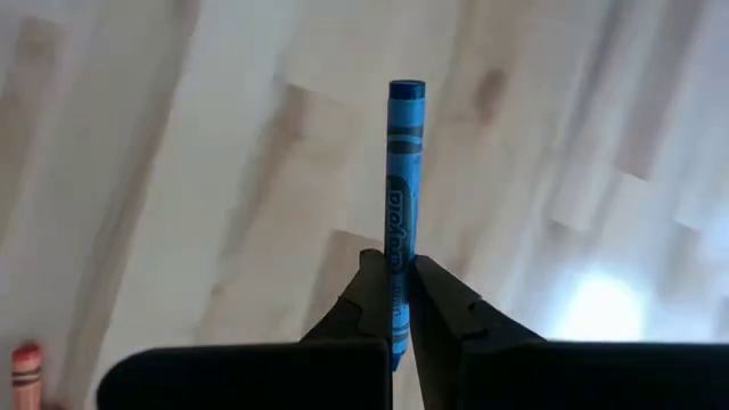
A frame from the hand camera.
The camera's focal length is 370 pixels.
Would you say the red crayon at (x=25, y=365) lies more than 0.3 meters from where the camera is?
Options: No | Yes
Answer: No
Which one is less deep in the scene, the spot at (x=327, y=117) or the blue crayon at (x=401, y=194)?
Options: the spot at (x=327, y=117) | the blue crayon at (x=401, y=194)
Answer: the blue crayon at (x=401, y=194)
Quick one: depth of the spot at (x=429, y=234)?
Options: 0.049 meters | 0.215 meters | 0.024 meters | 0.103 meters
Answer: 0.215 meters
